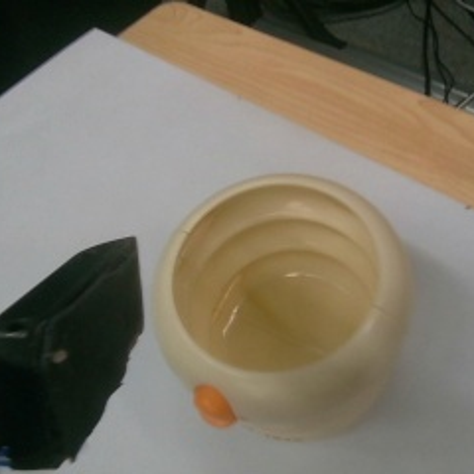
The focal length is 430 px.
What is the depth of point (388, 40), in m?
1.356
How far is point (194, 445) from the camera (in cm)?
22.4
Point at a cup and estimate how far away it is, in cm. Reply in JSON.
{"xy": [255, 326], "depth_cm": 24.9}
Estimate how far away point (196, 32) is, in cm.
44.1
